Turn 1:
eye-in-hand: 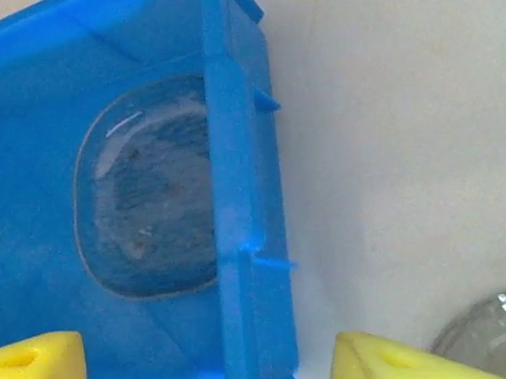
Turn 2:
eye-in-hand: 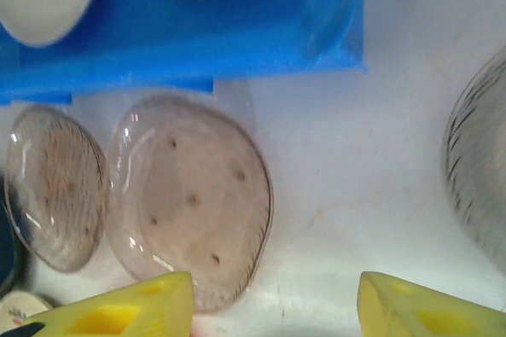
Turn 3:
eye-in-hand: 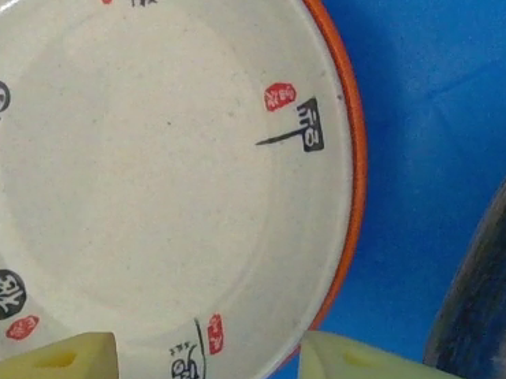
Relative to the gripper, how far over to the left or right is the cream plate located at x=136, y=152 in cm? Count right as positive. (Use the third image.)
-2
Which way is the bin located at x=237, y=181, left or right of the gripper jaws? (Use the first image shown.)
right
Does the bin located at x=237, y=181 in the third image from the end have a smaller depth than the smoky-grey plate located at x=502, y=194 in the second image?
No.
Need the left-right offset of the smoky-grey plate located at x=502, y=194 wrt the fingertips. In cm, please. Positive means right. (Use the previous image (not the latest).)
11
